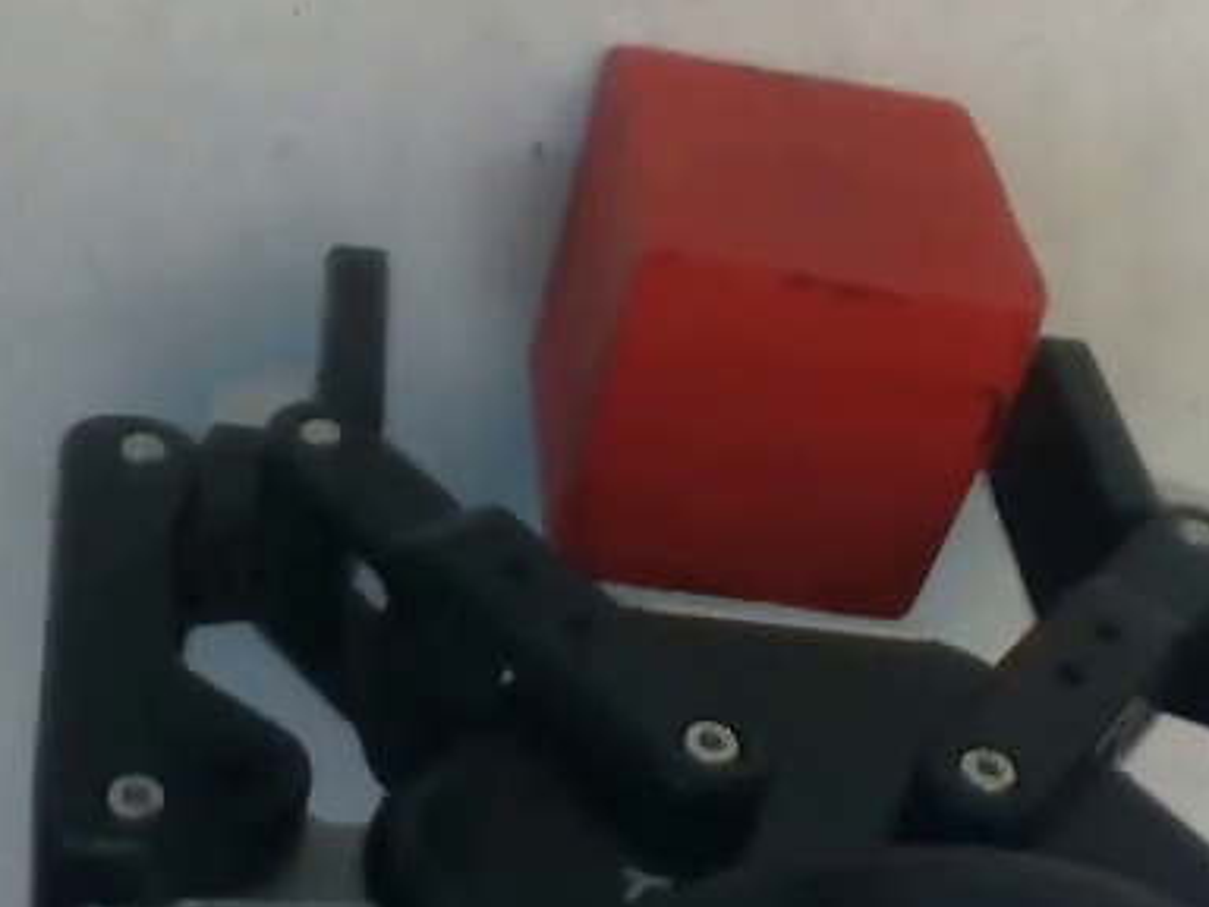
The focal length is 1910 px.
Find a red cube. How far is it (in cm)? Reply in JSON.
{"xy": [782, 316], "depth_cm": 21.0}
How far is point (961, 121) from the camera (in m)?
0.24
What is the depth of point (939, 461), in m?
0.22
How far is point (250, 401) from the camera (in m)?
0.28
